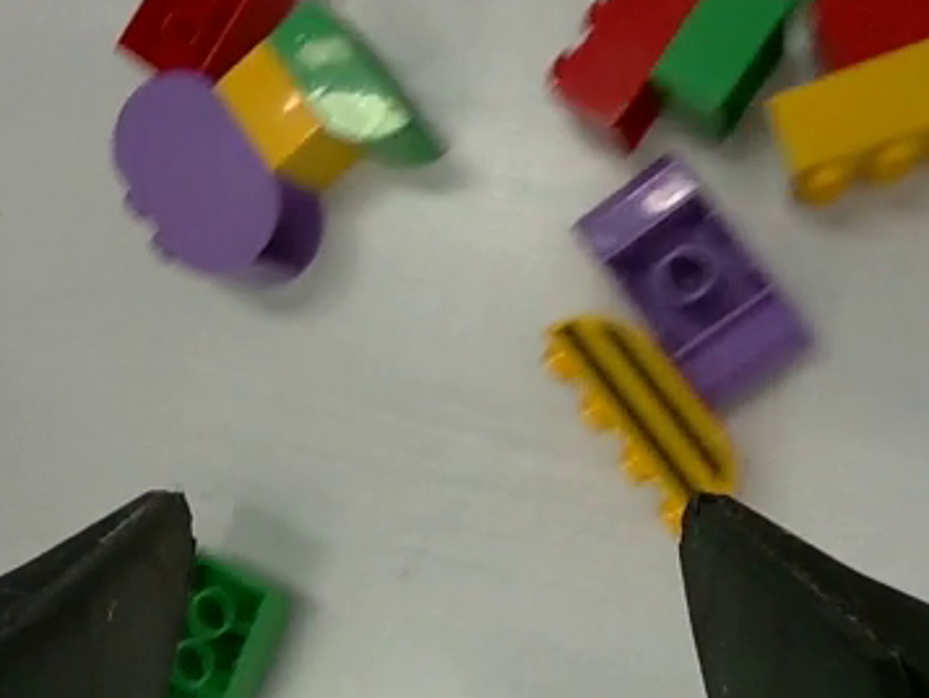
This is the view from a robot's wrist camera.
> Were the rounded purple brick at <227, 220> moved across to the gripper's other side, would it appear right of the gripper in the image?
Yes
> If something is placed just right of the rounded purple brick at <227, 220> in the picture, is it on the side of the rounded purple brick at <227, 220> that faces the green brick at <719, 58>?
Yes
> To slide the green brick at <719, 58> away from the centre of the photo, which side of it should you push on, right or left?
Left
